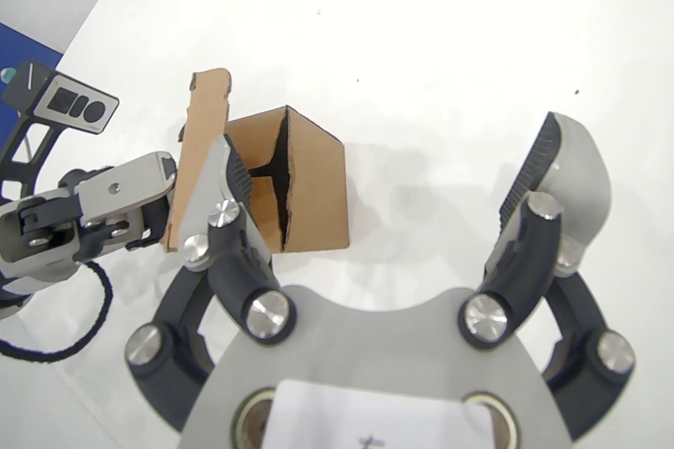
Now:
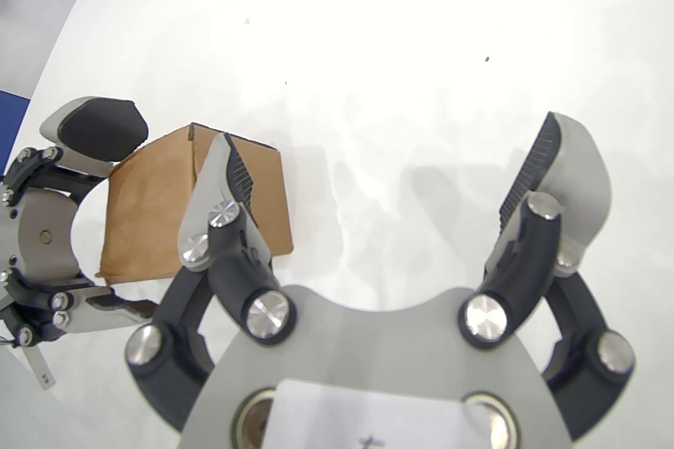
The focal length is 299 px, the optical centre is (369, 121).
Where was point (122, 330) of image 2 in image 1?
[151, 296]
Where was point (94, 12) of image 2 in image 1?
out of view
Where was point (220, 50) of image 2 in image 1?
[283, 35]
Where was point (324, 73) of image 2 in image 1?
[394, 76]
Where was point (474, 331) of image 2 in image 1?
on the gripper
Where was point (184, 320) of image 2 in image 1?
on the gripper
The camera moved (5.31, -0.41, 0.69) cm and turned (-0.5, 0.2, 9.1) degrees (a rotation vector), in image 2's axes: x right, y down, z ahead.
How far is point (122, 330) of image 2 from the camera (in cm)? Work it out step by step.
In image 1: (151, 296)
Lens distortion: too large to triangulate
Depth by eye ≈ 24.7 cm
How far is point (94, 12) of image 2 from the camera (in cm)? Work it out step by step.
In image 1: out of view, so can't triangulate
Depth by eye ≈ 49.1 cm
